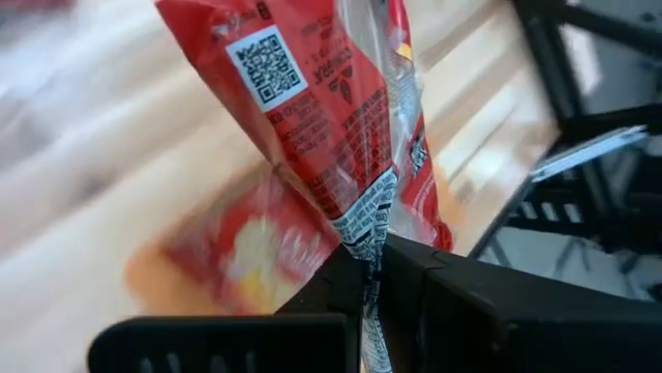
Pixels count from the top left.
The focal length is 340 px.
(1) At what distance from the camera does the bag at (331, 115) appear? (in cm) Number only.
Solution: 9
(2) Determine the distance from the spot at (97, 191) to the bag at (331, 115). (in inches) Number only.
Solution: 9
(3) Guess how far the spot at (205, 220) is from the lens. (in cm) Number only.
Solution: 28
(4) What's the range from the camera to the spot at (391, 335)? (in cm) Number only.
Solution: 7
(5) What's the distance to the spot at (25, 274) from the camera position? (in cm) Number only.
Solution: 21
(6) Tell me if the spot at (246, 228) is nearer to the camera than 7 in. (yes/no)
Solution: No
